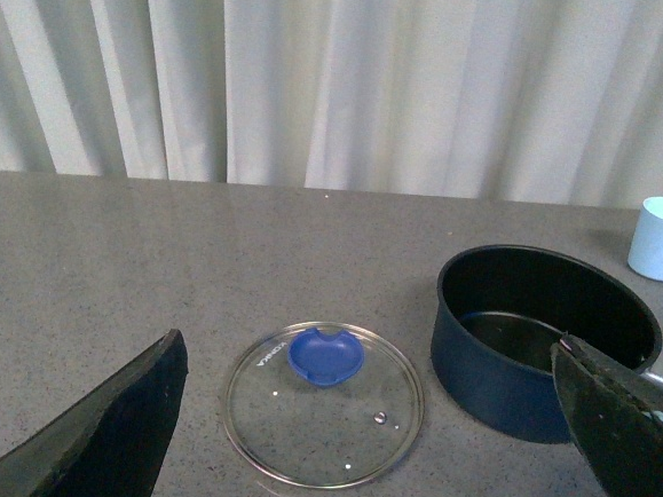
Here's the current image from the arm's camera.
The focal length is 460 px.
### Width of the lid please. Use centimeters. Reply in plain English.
Probably around 17.1 centimeters.

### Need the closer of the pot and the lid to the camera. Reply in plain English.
The nearer one is the lid.

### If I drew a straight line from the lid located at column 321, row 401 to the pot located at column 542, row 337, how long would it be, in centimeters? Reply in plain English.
It's about 23.5 centimeters.

